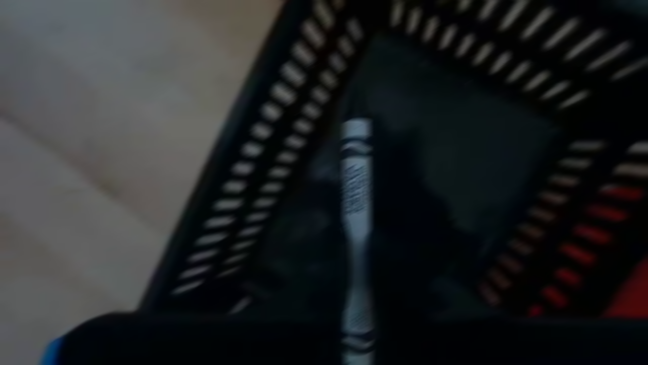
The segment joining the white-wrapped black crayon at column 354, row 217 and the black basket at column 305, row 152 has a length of 4.8cm.
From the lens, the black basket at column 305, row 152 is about 14.0cm away.
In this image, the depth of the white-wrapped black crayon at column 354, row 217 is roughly 10.2cm.
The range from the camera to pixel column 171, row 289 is 10.9cm.
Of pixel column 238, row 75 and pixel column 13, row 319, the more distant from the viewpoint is pixel column 13, row 319.
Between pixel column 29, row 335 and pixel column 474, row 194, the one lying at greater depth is pixel column 29, row 335.
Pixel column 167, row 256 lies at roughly 10.3cm from the camera.
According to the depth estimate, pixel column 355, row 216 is 10.2cm from the camera.
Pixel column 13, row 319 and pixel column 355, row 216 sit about 21.3cm from each other.
